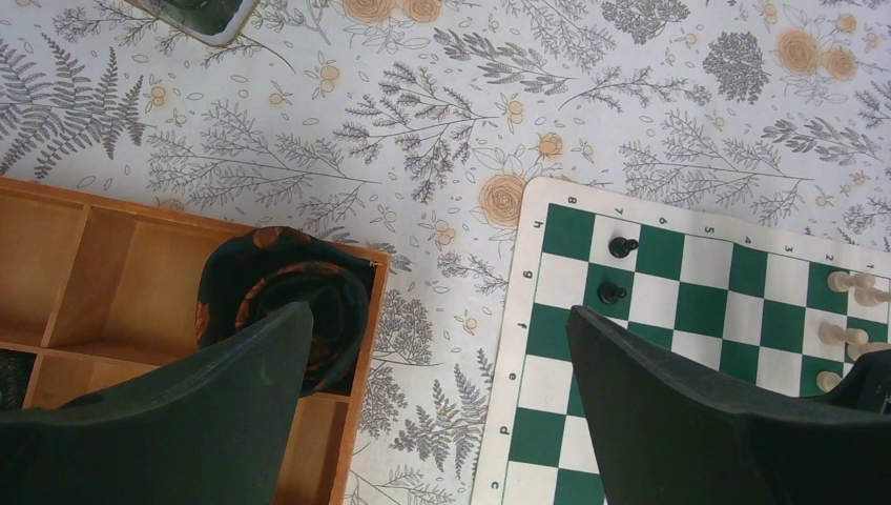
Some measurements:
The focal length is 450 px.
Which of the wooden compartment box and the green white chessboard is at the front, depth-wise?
The wooden compartment box.
